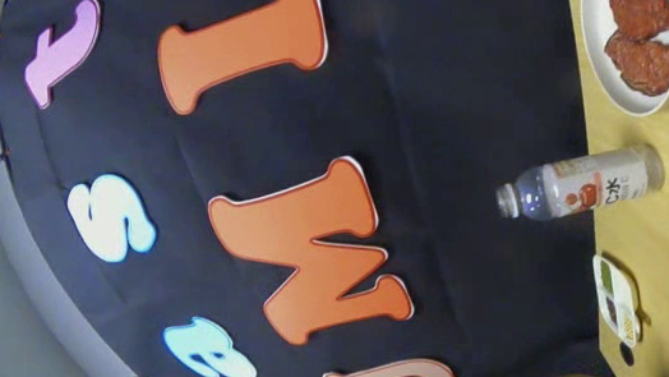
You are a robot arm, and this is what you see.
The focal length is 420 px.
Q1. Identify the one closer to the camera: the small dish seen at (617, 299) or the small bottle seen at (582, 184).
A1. small bottle

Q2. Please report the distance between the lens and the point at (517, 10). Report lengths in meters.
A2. 0.523

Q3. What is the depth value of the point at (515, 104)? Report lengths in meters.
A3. 0.582

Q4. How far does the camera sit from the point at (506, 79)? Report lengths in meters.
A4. 0.570

